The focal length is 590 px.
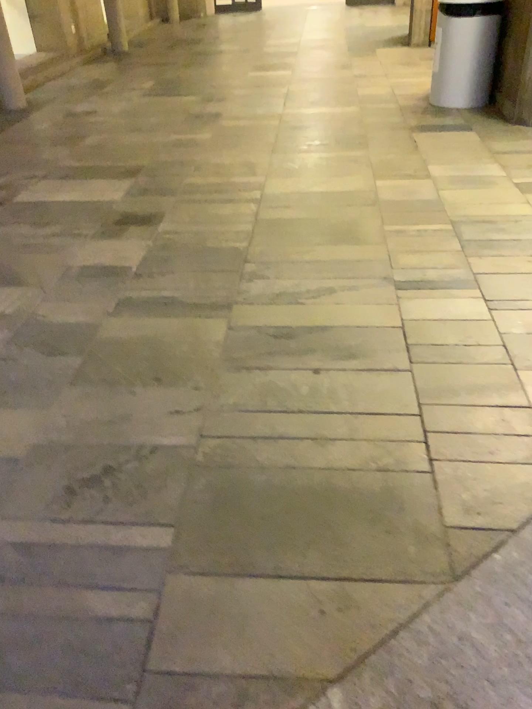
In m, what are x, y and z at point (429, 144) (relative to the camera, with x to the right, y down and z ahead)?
(1.05, -1.29, 3.77)

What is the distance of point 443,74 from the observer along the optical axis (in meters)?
4.36

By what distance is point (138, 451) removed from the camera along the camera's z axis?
156cm

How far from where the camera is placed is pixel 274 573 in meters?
1.24

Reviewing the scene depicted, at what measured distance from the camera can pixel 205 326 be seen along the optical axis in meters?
2.06

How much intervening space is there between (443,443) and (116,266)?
156 centimetres

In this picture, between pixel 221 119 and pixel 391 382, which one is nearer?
pixel 391 382

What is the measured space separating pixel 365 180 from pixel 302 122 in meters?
1.41

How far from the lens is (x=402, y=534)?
1310mm

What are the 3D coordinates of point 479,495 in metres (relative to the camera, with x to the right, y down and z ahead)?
(0.50, 0.35, 1.38)

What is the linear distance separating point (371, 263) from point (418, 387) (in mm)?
825

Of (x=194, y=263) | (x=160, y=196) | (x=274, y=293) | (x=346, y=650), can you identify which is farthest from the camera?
(x=160, y=196)

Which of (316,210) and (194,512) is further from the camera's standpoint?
(316,210)

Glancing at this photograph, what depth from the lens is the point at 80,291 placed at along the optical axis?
232cm

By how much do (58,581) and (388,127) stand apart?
3.79 meters

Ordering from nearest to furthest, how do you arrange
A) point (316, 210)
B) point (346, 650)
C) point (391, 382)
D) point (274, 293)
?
1. point (346, 650)
2. point (391, 382)
3. point (274, 293)
4. point (316, 210)

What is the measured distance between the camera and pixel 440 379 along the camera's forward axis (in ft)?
5.76

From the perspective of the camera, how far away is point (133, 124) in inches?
183

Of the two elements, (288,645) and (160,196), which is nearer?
(288,645)

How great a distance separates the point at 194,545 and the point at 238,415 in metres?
0.44

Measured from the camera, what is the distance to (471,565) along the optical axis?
4.09 ft

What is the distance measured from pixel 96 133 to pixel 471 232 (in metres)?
3.07

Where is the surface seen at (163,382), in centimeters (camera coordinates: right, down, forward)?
(-31, 11, 180)
